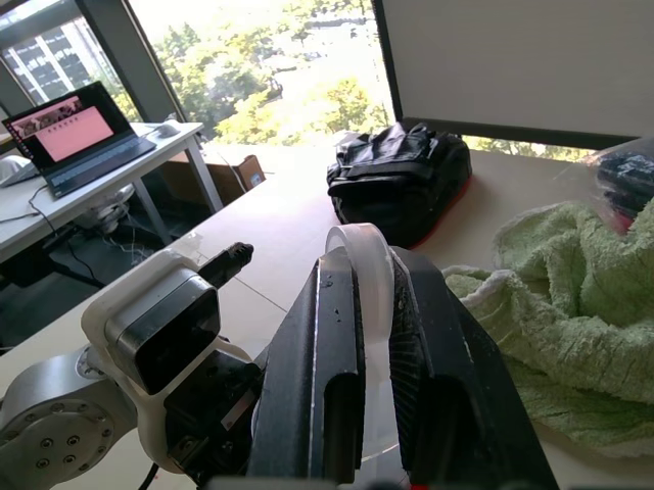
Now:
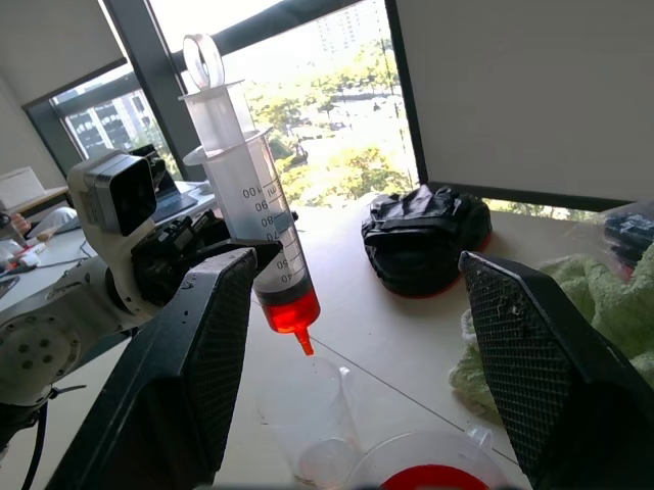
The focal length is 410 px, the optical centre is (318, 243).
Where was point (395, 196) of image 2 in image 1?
[365, 136]
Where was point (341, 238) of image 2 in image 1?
[308, 185]
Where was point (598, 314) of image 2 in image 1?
[590, 277]
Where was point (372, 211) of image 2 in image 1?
[338, 155]
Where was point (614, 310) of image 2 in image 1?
[610, 273]
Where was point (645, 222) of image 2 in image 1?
[647, 163]
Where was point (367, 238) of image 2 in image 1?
[331, 187]
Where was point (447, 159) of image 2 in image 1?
[425, 92]
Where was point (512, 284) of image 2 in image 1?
on the gripper
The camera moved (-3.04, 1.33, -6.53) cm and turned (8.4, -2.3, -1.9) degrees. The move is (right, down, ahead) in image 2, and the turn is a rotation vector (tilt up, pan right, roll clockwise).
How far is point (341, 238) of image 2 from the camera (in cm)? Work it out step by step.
Match in image 1: (308, 185)
Lens distortion: small
With the camera's turn undone = (308, 185) rotated by (-8.4, 2.3, 1.9) degrees = (325, 245)
Disparity in x = 325 - 341 = -16 px
Pixels from centre = 325 - 318 = 7 px
Depth = (focal length * move right - pixels from centre * move ahead) / disparity = (410 * (-3.04) - 7 * (-6.53)) / (-16) = (-1246.4 - (-45.71)) / (-16) = -1200.69 / (-16) = 75.0 cm
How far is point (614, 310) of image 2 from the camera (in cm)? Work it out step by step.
Match in image 1: (610, 273)
Lens distortion: small
With the camera's turn undone = (610, 273) rotated by (-8.4, 2.3, 1.9) degrees = (641, 347)
Disparity in y = 347 - 310 = 37 px
Pixels from centre = 347 - 243 = 104 px
Depth = (focal length * move down - pixels from centre * move ahead) / disparity = (410 * 1.33 - 104 * (-6.53)) / 37 = (545.3 - (-679.12)) / 37 = 1224.42 / 37 = 33.1 cm
